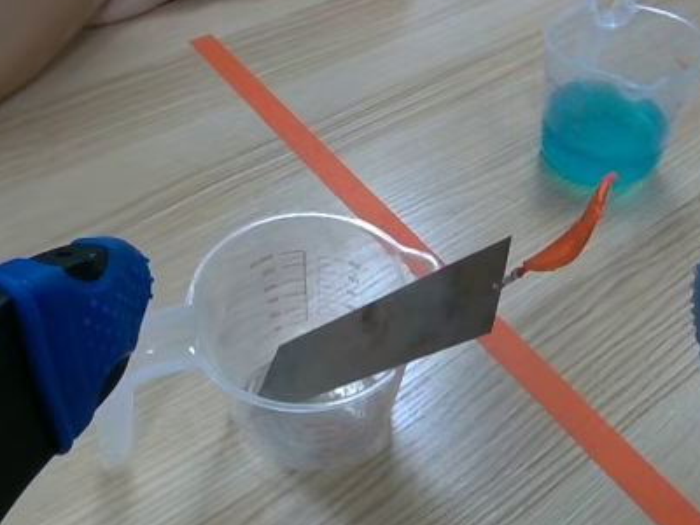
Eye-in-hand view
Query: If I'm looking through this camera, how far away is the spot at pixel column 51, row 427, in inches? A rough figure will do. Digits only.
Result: 4
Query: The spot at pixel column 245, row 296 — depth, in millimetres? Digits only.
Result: 310
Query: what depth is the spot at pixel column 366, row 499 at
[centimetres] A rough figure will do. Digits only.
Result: 31
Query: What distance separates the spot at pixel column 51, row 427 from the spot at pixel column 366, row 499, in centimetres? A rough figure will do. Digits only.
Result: 24
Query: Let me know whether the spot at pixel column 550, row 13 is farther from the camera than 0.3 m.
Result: yes
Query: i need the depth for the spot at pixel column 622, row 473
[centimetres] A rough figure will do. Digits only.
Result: 32
